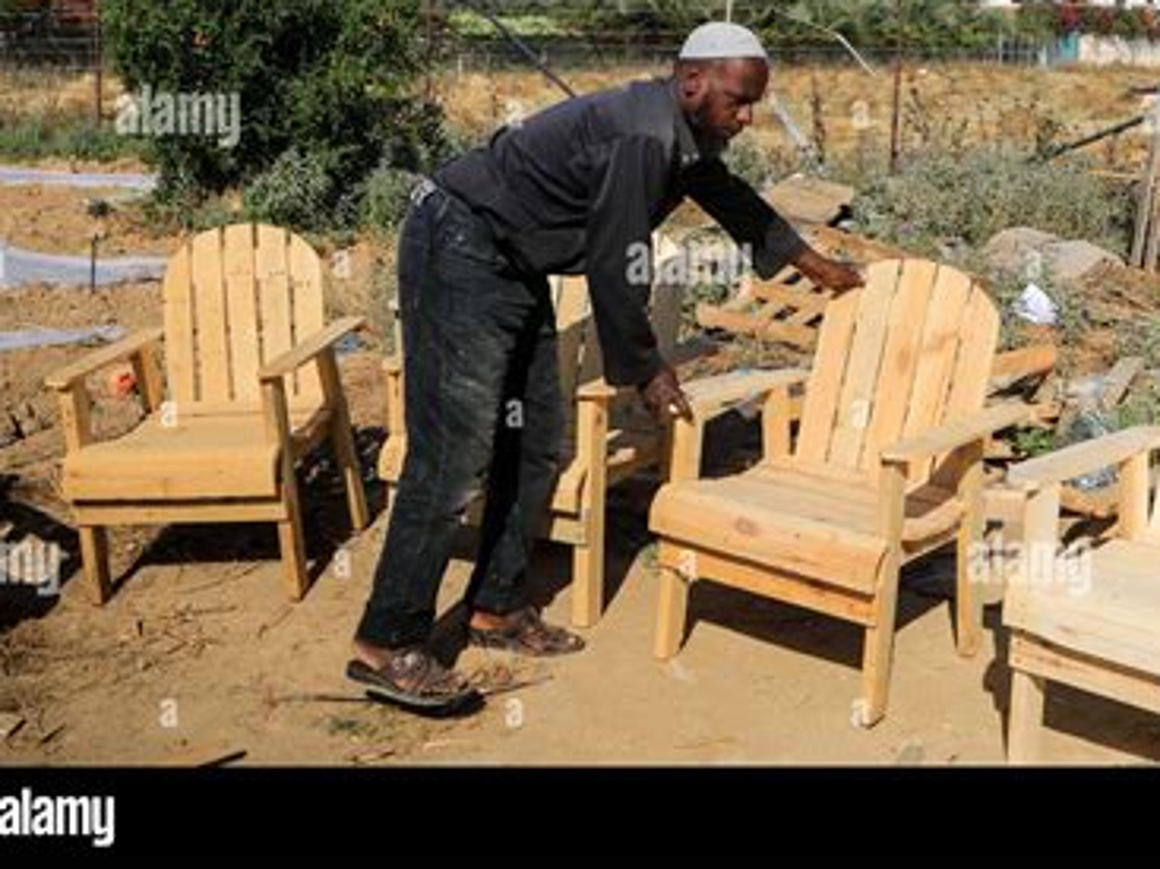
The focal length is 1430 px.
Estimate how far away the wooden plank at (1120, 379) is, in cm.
602.3
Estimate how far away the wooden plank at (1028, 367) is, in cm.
519.3
